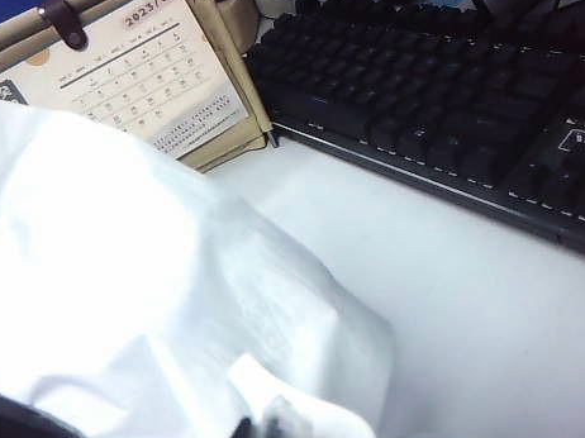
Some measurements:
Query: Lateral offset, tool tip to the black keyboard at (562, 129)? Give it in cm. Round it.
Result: right: 14
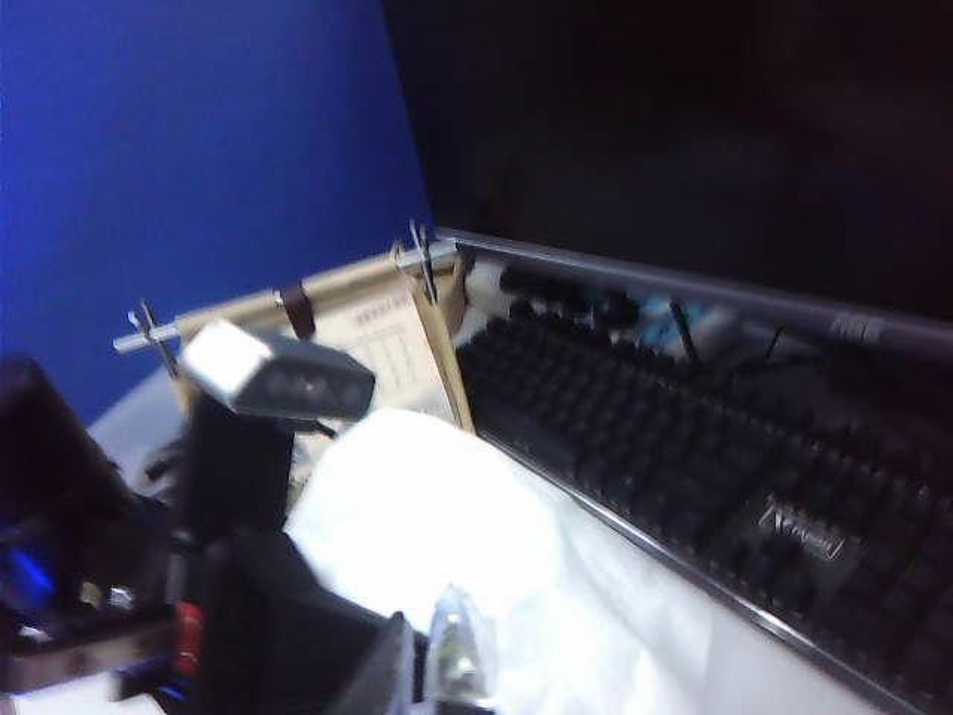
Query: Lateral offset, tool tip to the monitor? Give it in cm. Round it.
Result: right: 13
